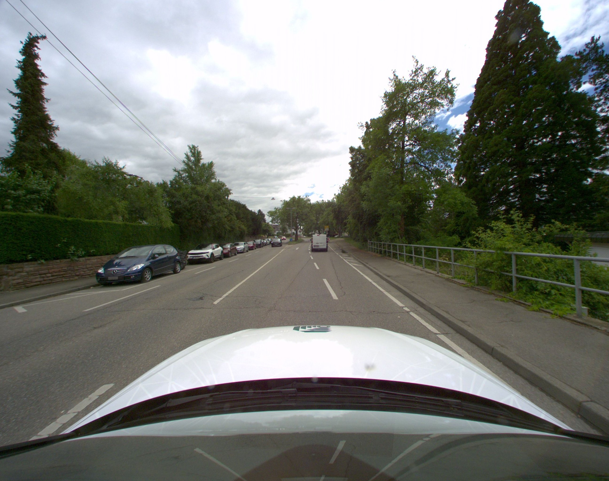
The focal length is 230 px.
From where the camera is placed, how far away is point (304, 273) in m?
10.3

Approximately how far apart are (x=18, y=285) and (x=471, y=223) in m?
34.5

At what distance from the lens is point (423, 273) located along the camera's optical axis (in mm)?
8715

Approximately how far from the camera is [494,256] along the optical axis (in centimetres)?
541

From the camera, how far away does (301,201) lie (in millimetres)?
61379

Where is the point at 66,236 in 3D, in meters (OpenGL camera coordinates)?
(-10.52, 0.12, -9.89)

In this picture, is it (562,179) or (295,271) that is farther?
(562,179)

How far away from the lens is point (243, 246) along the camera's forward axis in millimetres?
29273

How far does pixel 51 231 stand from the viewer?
30.5 ft

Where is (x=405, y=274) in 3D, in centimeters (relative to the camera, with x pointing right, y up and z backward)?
(366, -134, -865)

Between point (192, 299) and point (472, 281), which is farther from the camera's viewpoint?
point (472, 281)

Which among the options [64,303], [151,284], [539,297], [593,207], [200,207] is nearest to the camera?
[539,297]

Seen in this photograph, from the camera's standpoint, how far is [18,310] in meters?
6.00

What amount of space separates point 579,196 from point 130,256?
3841 cm

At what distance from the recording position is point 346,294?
6.43 m

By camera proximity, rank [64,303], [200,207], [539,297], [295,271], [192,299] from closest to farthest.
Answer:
[539,297] < [192,299] < [64,303] < [295,271] < [200,207]

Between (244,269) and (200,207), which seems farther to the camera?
(200,207)

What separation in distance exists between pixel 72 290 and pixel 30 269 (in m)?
1.90

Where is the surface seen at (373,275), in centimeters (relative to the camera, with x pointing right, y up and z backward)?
(273, -149, -959)

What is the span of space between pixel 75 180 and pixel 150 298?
1745 centimetres

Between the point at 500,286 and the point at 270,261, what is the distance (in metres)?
13.0

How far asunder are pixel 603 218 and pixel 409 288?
23.9 m

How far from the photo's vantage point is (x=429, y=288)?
6.32 metres
